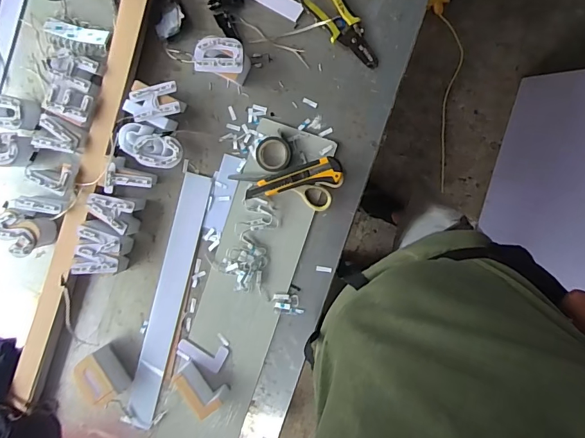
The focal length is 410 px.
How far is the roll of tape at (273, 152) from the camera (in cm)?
68.6
